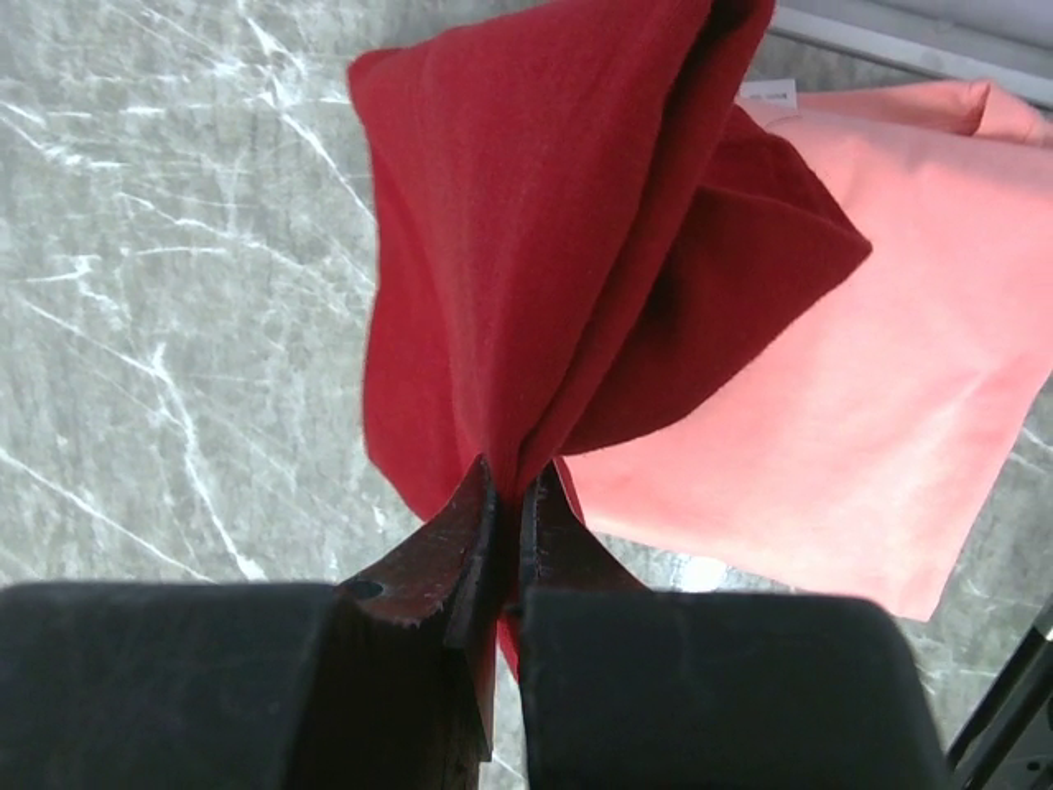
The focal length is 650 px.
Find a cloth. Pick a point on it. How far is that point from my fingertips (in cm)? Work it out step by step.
Where the fingertips would meet: pixel (516, 472), depth ≈ 14.9 cm
Cloth: pixel (839, 468), depth ≈ 30.4 cm
Forward = object depth − fingertip depth = 30.4 − 14.9 = 15.5 cm
Right of the fingertips ≈ 14.7 cm
Down from the fingertips ≈ 1.8 cm
Straight-line distance = √(forward² + right² + down²) = √(15.5² + 14.7² + 1.8²) = 21.4 cm
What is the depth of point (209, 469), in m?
0.398
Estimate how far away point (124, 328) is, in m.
0.380
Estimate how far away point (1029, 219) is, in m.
0.260
